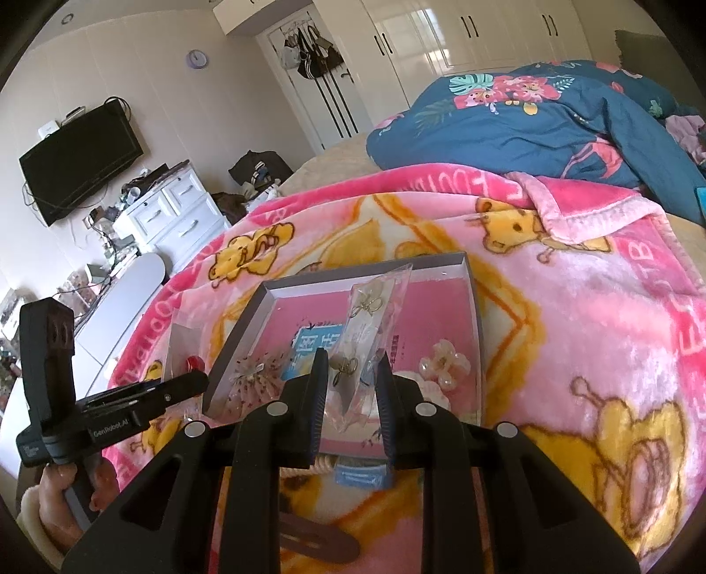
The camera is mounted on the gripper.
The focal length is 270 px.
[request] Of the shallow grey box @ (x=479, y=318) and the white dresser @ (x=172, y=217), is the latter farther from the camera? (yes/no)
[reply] Yes
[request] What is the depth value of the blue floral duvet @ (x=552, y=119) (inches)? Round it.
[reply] Looks like 12 in.
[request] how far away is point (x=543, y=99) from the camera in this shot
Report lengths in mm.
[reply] It's roughly 284 mm from the lens.
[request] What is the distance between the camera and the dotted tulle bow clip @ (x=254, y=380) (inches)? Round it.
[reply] Around 11 in.
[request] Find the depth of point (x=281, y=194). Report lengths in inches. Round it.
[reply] 39 in, roughly.
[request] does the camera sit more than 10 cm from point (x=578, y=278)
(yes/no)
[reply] Yes
